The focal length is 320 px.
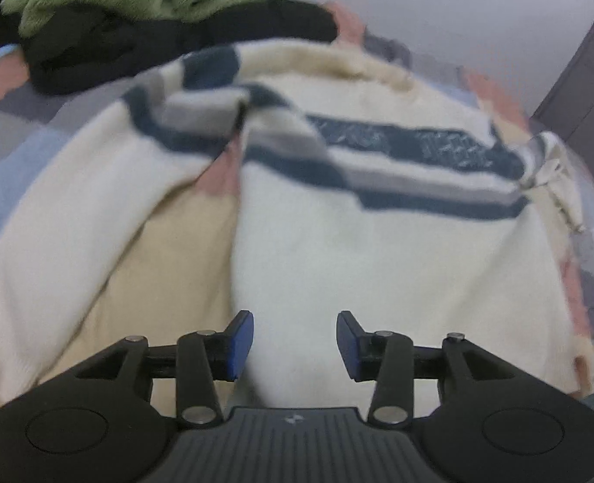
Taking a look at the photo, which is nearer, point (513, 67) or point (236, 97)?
point (236, 97)

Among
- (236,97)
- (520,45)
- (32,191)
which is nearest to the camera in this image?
(32,191)

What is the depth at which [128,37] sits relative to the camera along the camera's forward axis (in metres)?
0.391

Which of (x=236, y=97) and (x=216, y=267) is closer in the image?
(x=216, y=267)

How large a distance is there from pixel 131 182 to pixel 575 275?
0.701 metres

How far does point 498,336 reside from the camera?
293 millimetres

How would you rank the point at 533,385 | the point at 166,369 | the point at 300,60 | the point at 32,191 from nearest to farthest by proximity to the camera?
1. the point at 533,385
2. the point at 166,369
3. the point at 32,191
4. the point at 300,60

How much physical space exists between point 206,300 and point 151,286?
46 millimetres

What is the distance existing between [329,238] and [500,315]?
213 mm

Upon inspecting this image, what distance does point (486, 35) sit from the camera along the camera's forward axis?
1329mm

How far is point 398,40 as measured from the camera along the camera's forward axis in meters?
1.497

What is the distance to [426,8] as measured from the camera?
1310 mm

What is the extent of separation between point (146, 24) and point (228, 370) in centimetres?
54.9

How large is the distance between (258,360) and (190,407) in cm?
16.2

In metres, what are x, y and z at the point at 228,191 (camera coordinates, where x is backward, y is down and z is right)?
(-0.318, -0.050, -0.067)

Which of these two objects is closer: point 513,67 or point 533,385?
point 533,385

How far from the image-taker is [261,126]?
1.152 feet

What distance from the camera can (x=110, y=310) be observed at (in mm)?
224

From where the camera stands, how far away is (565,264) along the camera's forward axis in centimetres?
44.4

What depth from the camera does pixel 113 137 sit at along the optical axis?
30.6 cm

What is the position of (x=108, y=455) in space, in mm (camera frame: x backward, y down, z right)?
(-43, 39, -34)

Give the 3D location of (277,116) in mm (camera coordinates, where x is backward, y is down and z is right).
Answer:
(-347, -138, -22)

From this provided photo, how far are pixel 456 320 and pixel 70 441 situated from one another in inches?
12.98
